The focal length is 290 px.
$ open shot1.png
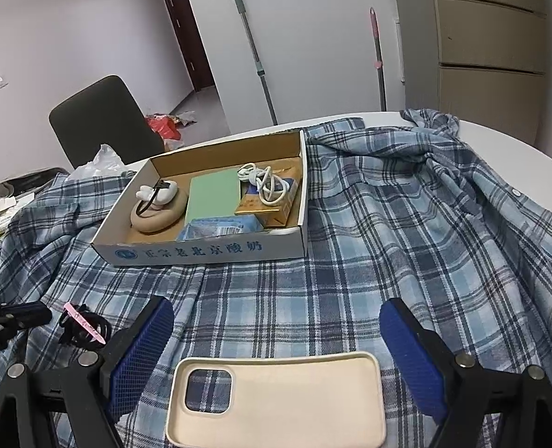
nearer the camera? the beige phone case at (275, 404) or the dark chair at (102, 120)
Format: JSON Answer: {"answer": "beige phone case"}
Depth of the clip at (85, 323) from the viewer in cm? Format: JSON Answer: {"answer_cm": 23.1}
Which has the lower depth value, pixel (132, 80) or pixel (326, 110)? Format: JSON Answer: {"answer": "pixel (326, 110)"}
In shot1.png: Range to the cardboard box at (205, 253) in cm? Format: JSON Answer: {"answer_cm": 26.1}
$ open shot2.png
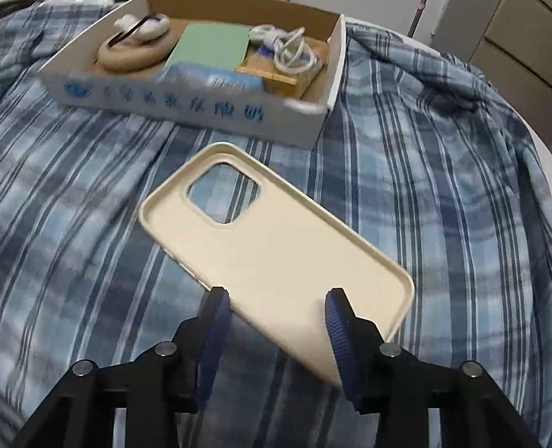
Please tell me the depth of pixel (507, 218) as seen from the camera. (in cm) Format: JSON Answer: {"answer_cm": 16.1}
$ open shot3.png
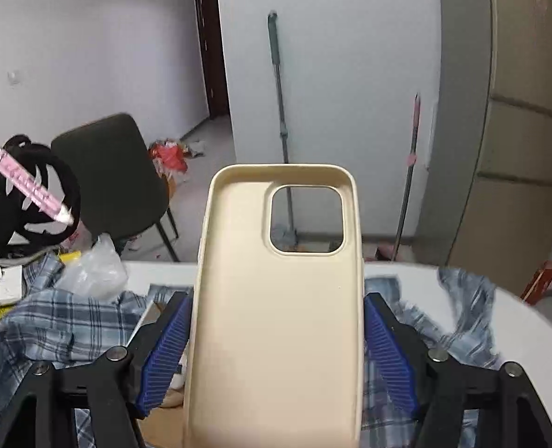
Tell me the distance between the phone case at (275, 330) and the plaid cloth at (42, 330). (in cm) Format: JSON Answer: {"answer_cm": 37.6}
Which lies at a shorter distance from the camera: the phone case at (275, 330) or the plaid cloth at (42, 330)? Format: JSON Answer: {"answer": "phone case"}
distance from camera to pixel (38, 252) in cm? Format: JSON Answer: {"answer_cm": 43.3}
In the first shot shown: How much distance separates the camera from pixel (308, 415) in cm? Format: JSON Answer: {"answer_cm": 15.7}
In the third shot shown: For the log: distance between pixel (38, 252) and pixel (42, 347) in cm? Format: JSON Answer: {"answer_cm": 25.2}
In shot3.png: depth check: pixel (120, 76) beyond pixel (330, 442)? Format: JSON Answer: {"answer": true}
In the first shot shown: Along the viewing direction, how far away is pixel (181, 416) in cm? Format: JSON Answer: {"answer_cm": 16.7}
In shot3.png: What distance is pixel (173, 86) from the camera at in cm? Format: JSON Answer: {"answer_cm": 287.6}
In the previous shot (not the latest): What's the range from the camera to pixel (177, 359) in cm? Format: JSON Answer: {"answer_cm": 7.4}
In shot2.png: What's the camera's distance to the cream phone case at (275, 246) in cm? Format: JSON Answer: {"answer_cm": 15.3}
